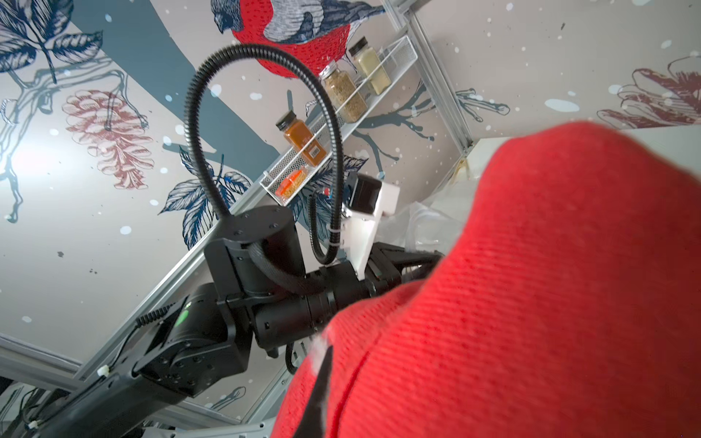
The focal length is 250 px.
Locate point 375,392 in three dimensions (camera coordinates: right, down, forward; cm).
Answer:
(0.6, 4.1, 6.1)

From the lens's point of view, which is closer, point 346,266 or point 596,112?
point 346,266

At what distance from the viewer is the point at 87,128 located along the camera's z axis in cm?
43.2

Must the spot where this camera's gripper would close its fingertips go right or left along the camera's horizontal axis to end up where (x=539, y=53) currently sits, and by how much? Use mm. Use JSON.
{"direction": "right", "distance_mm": 400}

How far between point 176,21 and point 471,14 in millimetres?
617

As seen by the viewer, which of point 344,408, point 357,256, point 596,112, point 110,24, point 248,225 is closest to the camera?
point 344,408

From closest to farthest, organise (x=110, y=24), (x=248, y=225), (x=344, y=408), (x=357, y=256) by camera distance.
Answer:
(x=344, y=408) < (x=248, y=225) < (x=357, y=256) < (x=110, y=24)

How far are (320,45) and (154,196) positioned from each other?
478 mm

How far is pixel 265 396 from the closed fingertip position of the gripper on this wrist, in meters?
0.741

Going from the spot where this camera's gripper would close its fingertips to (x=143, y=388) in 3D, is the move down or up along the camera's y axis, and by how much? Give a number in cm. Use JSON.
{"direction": "down", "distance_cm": 8.1}

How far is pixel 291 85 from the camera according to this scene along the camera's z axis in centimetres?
57.2

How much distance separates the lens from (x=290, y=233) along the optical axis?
20.1 centimetres

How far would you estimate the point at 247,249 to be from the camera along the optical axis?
0.184 m

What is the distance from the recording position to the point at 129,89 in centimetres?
44.8

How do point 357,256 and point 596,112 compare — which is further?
point 596,112

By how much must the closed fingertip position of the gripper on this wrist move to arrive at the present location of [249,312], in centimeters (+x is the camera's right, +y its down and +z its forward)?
(-8.9, 2.7, 11.8)

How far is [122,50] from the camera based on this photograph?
0.435m

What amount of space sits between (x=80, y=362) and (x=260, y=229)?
606 mm

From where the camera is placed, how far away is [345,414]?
0.062 m

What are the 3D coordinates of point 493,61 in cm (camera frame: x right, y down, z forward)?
(34.6, -35.5, 60.0)

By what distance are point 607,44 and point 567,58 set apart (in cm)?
6.0

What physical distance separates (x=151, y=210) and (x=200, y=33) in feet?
1.121

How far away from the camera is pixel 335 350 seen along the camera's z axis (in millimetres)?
77

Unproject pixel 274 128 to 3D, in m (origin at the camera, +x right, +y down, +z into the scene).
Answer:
(-0.179, -0.191, 0.573)

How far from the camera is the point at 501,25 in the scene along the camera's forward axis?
21.07 inches

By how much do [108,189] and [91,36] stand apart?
24.2 cm

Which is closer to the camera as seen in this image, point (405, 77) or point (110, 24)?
point (110, 24)
